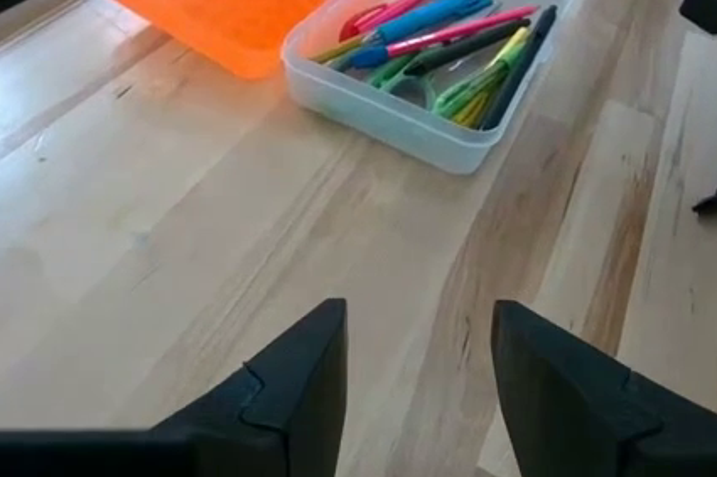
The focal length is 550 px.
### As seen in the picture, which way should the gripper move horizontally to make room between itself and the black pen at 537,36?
left

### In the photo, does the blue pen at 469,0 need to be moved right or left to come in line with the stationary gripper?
left

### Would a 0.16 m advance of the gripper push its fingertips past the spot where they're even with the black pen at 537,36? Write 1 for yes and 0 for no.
0

